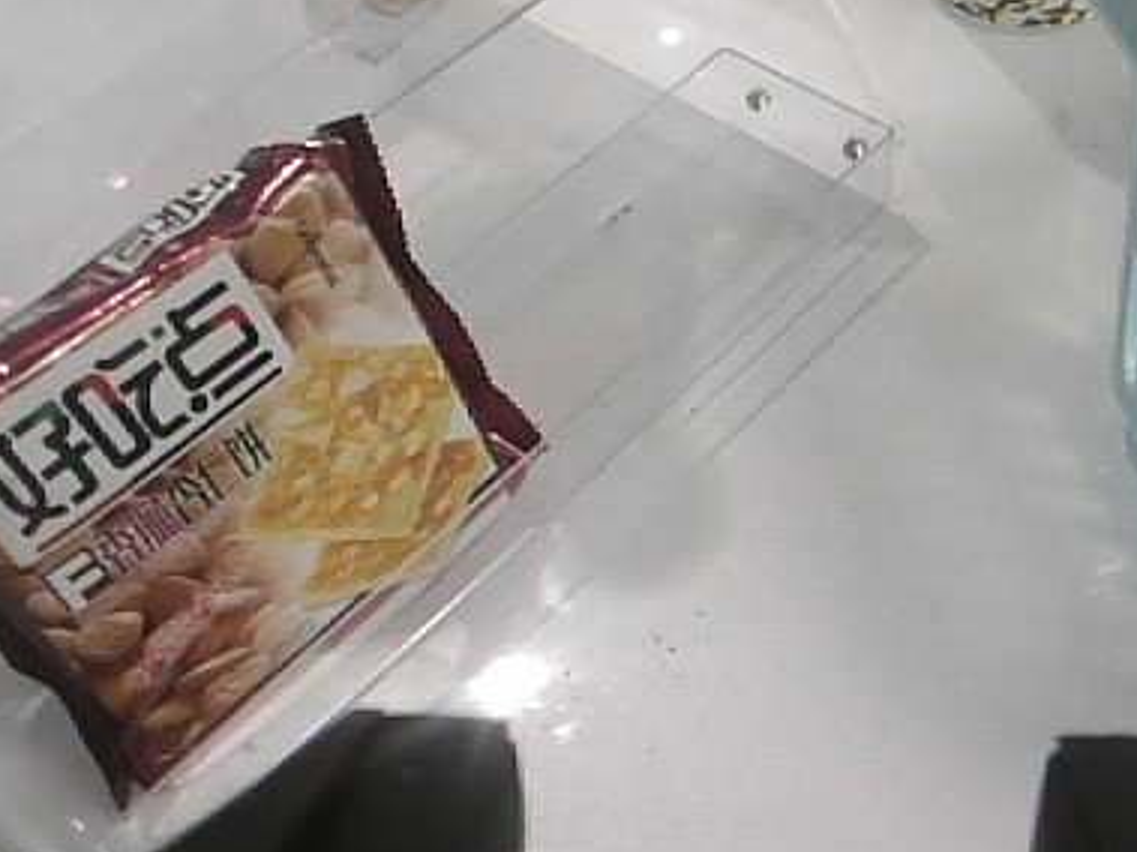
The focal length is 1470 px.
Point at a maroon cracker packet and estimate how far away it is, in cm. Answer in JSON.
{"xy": [241, 430], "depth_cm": 36.1}
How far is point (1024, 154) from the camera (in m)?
0.544
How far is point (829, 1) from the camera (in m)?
0.601
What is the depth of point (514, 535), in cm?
44.4
